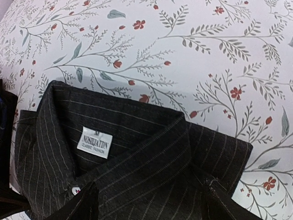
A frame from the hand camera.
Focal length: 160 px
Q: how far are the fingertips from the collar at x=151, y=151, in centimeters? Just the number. 2.7
